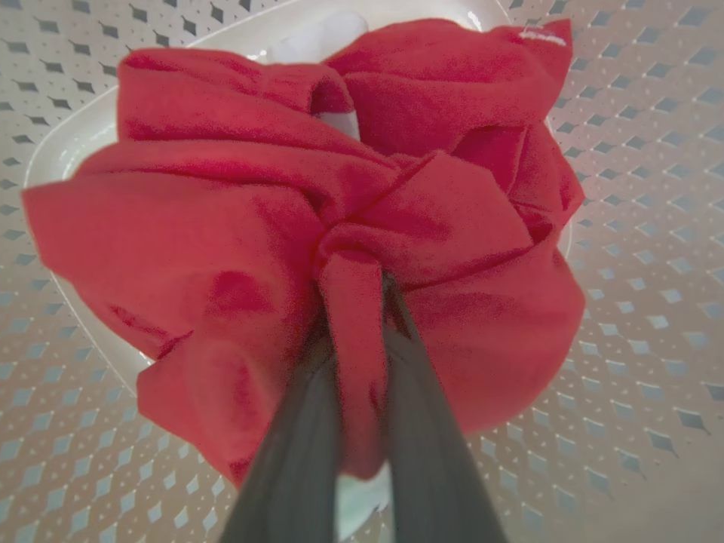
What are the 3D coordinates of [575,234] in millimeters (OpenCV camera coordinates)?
(123, -22, 210)

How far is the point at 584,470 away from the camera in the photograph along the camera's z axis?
0.133m

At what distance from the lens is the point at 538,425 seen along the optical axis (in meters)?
0.157

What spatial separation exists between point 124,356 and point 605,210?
0.837 ft

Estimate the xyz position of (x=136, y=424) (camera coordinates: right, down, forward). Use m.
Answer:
(-0.105, 0.071, 0.176)

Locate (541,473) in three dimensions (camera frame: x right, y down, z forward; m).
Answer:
(0.068, 0.077, 0.141)

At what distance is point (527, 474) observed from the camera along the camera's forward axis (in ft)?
0.470

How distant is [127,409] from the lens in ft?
0.576

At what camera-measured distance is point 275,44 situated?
0.564ft

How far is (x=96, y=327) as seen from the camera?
0.576 feet

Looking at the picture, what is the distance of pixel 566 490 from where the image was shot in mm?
132

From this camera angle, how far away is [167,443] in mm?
182

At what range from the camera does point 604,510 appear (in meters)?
0.120
